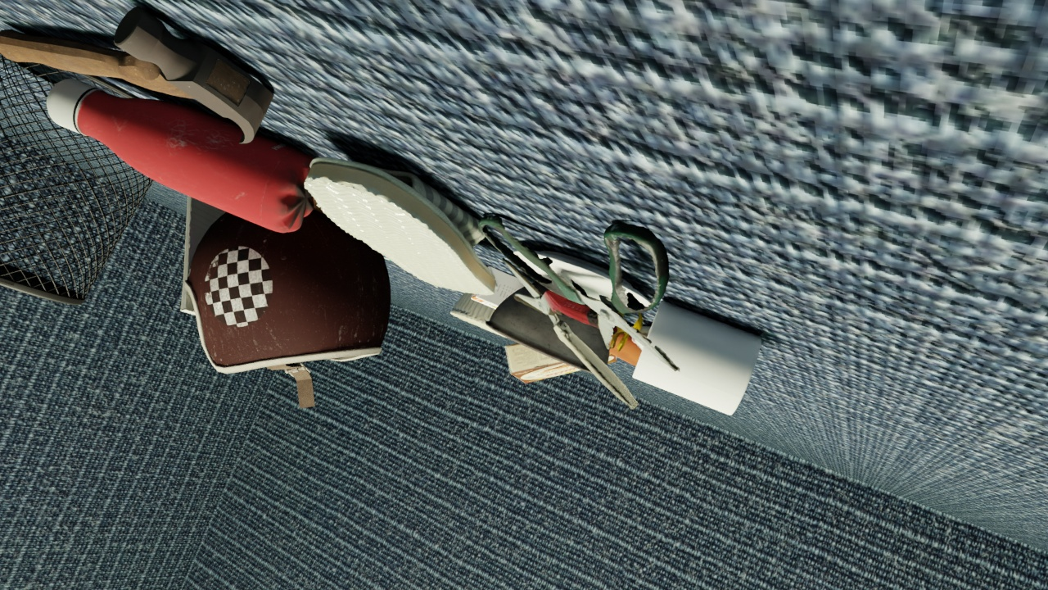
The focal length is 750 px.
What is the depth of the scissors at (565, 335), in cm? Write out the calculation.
Edge pixels: (508, 262), (635, 408)
True size across the line of sight ≈ 18.1 cm
Size in pixels = sqrt((635 - 508)^2 + (408 - 262)^2) = 194 px
Depth = focal length * true size / size in pixels = 750 * 18.1 / 194 = 70.0 cm
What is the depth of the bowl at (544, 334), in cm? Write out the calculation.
Edge pixels: (500, 303), (604, 361)
True size across the line of sight ≈ 13.2 cm
Size in pixels = sqrt((604 - 500)^2 + (361 - 303)^2) = 119 px
Depth = focal length * true size / size in pixels = 750 * 13.2 / 119 = 83.2 cm
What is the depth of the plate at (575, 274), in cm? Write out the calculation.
Edge pixels: (517, 252), (647, 305)
True size across the line of sight ≈ 12.6 cm
Size in pixels = sqrt((647 - 517)^2 + (305 - 252)^2) = 140 px
Depth = focal length * true size / size in pixels = 750 * 12.6 / 140 = 67.5 cm
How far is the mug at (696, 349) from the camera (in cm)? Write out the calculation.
Edge pixels: (648, 335), (751, 375)
True size across the line of sight ≈ 10.0 cm
Size in pixels = sqrt((751 - 648)^2 + (375 - 335)^2) = 110 px
Depth = focal length * true size / size in pixels = 750 * 10.0 / 110 = 68.2 cm
